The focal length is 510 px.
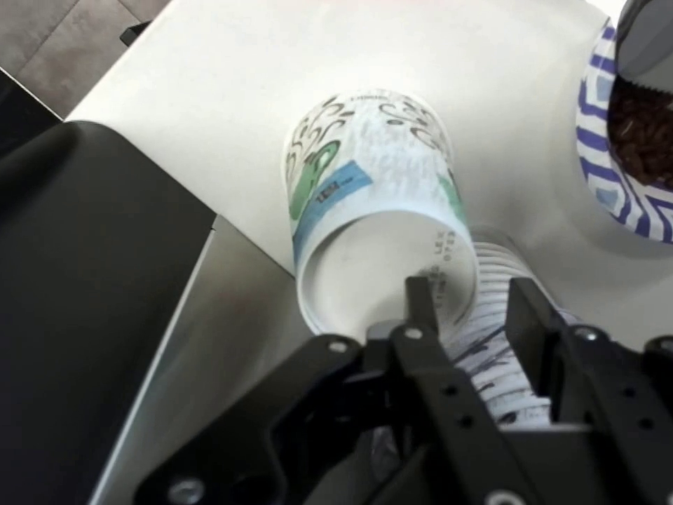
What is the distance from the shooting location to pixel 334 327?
0.588 ft

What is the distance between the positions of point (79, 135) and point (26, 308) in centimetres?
11.1

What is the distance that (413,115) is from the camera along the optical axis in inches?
8.89

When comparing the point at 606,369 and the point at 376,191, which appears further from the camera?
the point at 376,191

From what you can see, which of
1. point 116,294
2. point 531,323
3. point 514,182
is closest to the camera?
point 531,323

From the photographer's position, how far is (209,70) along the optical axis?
0.241m

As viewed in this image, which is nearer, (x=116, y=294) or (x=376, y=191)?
(x=376, y=191)

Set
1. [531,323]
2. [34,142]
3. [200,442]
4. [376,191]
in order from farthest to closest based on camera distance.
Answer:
[34,142]
[376,191]
[531,323]
[200,442]

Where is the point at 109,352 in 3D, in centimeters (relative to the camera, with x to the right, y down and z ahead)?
(-7.2, 3.2, 16.9)

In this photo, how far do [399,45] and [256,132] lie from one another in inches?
3.15

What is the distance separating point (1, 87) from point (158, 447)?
119.1 centimetres

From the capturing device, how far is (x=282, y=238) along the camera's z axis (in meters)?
0.284

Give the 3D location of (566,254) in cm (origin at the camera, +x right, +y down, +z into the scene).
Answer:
(13.4, 0.1, 29.1)

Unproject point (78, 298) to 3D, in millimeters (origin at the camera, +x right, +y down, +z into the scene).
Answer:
(-84, 15, 174)

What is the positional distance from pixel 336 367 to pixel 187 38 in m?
0.184

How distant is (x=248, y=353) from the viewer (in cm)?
22.2

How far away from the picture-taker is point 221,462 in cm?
8.7

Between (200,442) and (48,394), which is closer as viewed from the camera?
(200,442)

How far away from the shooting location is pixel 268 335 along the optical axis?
0.242m

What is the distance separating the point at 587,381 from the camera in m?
0.097

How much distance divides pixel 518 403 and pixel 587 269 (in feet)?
0.502

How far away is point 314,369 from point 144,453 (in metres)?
0.074

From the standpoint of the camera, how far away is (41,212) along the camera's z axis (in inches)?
7.52
